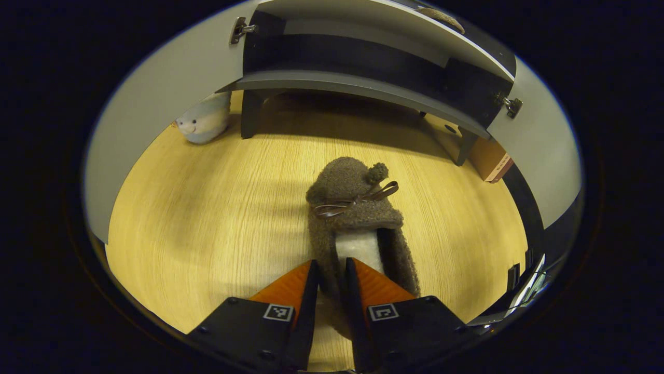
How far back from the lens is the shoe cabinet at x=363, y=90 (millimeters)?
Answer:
182 mm
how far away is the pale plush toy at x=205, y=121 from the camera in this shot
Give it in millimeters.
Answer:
222 mm
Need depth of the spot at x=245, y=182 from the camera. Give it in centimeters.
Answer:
22.5 cm
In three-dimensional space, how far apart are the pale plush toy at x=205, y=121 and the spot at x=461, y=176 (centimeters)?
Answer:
57.9 cm
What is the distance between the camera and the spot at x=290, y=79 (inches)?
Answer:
6.3 in
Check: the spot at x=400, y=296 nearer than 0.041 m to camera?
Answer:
no
